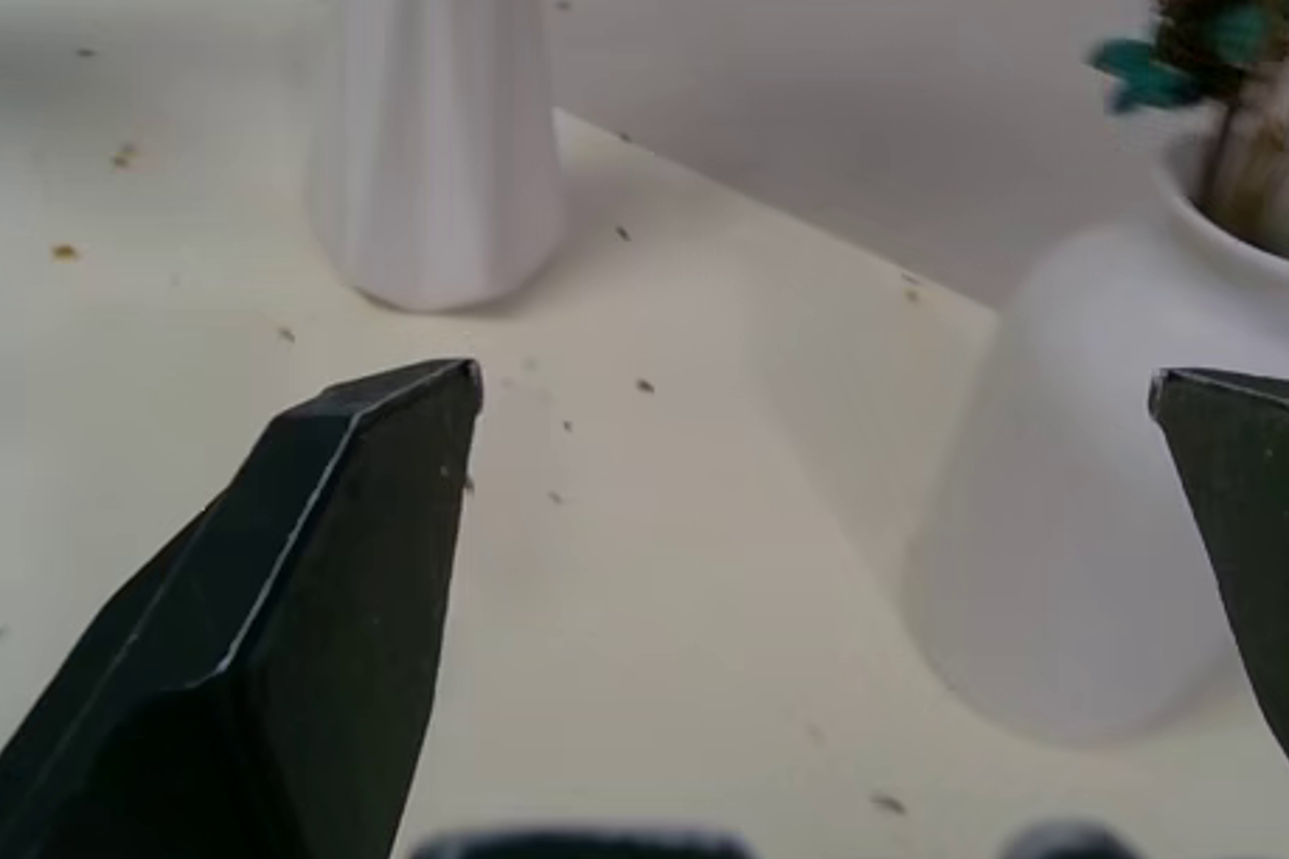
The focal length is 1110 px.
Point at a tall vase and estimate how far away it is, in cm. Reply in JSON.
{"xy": [436, 181], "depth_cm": 32.1}
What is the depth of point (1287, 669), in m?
0.08
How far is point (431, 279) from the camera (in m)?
0.34
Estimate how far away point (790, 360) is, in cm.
37.1
